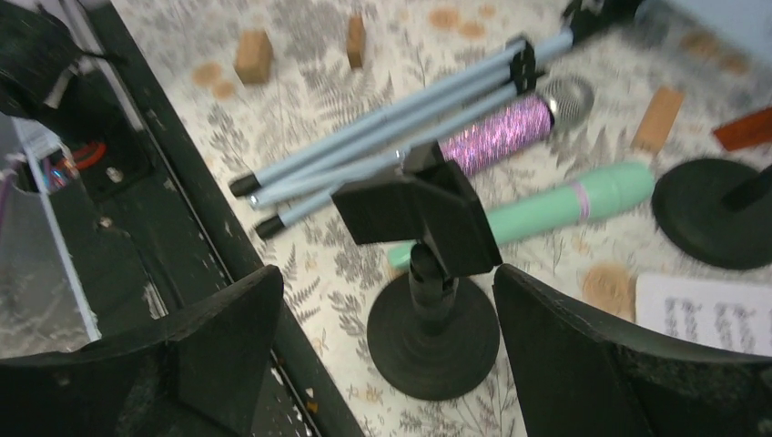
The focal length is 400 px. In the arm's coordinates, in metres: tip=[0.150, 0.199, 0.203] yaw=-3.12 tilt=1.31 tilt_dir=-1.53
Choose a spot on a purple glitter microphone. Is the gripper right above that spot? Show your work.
Purple glitter microphone: pixel (551, 109)
Going straight down, the gripper lands at: (415, 342)
Gap right in the image ≈ 0.135 m
Gap up in the image ≈ 0.205 m
Image right, in the arm's axes = (cos(yaw), sin(yaw)) = (cos(-3.12), sin(-3.12)) = (-1.000, -0.022)
Image up, in the arm's axes = (-sin(yaw), cos(yaw)) = (0.022, -1.000)
Move = gap right · image right + gap up · image up = 0.135 · (-1.000, -0.022) + 0.205 · (0.022, -1.000) = (-0.130, -0.208) m
New position = tip + move = (0.150, 0.199) + (-0.130, -0.208) = (0.020, -0.009) m
Length of the move = √((-0.130)² + (-0.208)²) = 0.245 m
Lined up (within 0.02 m)? 0.245 ≥ 0.02, so no
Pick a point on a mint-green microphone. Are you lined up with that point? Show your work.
Mint-green microphone: pixel (612, 187)
Going straight down, the gripper lands at: (415, 342)
Gap right in the image ≈ 0.172 m
Gap up in the image ≈ 0.120 m
Image right, in the arm's axes = (cos(yaw), sin(yaw)) = (cos(-3.12), sin(-3.12)) = (-1.000, -0.022)
Image up, in the arm's axes = (-sin(yaw), cos(yaw)) = (0.022, -1.000)
Move = gap right · image right + gap up · image up = 0.172 · (-1.000, -0.022) + 0.120 · (0.022, -1.000) = (-0.169, -0.124) m
New position = tip + move = (0.150, 0.199) + (-0.169, -0.124) = (-0.019, 0.075) m
Length of the move = √((-0.169)² + (-0.124)²) = 0.210 m
Lined up (within 0.02 m)? 0.210 ≥ 0.02, so no
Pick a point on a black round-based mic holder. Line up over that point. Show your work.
Black round-based mic holder: pixel (722, 236)
Going straight down, the gripper lands at: (415, 342)
Gap right in the image ≈ 0.262 m
Gap up in the image ≈ 0.080 m
Image right, in the arm's axes = (cos(yaw), sin(yaw)) = (cos(-3.12), sin(-3.12)) = (-1.000, -0.022)
Image up, in the arm's axes = (-sin(yaw), cos(yaw)) = (0.022, -1.000)
Move = gap right · image right + gap up · image up = 0.262 · (-1.000, -0.022) + 0.080 · (0.022, -1.000) = (-0.260, -0.086) m
New position = tip + move = (0.150, 0.199) + (-0.260, -0.086) = (-0.110, 0.113) m
Length of the move = √((-0.260)² + (-0.086)²) = 0.274 m
Lined up to begin with (within 0.02 m)? 0.274 ≥ 0.02, so no
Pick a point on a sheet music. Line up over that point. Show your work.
Sheet music: pixel (711, 313)
Going straight down, the gripper lands at: (415, 342)
Gap right in the image ≈ 0.239 m
Gap up in the image ≈ 0.019 m
Image right, in the arm's axes = (cos(yaw), sin(yaw)) = (cos(-3.12), sin(-3.12)) = (-1.000, -0.022)
Image up, in the arm's axes = (-sin(yaw), cos(yaw)) = (0.022, -1.000)
Move = gap right · image right + gap up · image up = 0.239 · (-1.000, -0.022) + 0.019 · (0.022, -1.000) = (-0.239, -0.024) m
New position = tip + move = (0.150, 0.199) + (-0.239, -0.024) = (-0.089, 0.175) m
Length of the move = √((-0.239)² + (-0.024)²) = 0.240 m
Lined up to begin with (within 0.02 m)? 0.240 ≥ 0.02, so no
